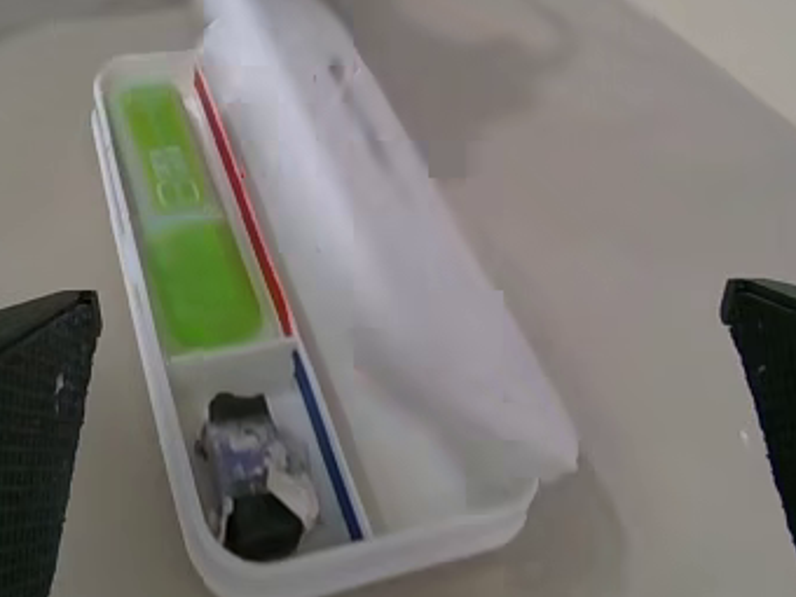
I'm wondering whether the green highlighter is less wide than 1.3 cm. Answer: No
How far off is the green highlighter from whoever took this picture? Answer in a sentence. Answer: The photo places the green highlighter at a depth of 26.0 cm.
